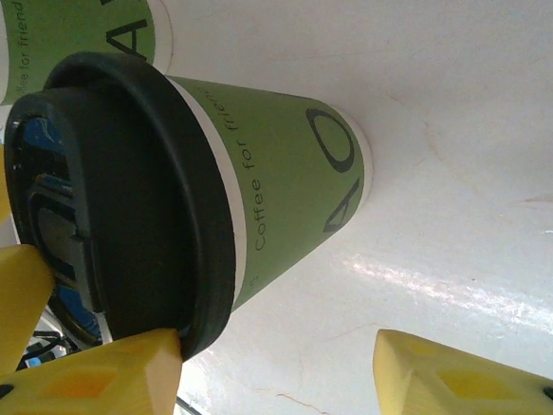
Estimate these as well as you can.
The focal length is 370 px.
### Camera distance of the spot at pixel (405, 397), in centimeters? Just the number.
7.3

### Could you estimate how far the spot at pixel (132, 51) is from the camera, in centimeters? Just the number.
21.1

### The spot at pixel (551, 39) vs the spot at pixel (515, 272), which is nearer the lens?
spot at pixel (551, 39)

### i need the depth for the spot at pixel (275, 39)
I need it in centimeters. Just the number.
18.5

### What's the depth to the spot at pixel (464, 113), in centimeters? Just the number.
14.0

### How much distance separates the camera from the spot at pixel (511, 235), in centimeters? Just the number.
13.8

